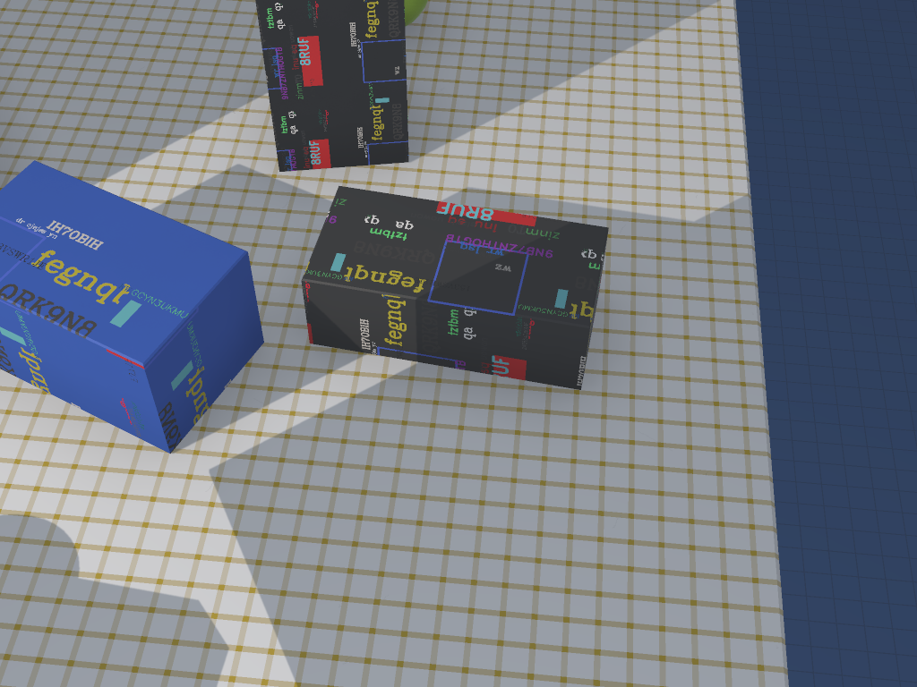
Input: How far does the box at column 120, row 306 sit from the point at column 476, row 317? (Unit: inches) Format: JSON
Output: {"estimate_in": 6.2}
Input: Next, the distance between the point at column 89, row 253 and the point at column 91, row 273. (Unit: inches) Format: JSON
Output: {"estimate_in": 0.5}
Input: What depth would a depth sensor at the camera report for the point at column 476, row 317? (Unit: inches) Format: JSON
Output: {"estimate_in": 21.9}
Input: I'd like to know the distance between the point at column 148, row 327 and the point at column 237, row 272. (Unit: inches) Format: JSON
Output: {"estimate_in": 2.0}
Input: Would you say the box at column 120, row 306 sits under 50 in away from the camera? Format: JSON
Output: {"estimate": true}
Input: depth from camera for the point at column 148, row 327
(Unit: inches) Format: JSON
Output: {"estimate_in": 20.4}
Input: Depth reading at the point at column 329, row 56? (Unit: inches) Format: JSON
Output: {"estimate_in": 24.4}
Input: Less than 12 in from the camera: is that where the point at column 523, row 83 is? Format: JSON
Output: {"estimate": false}
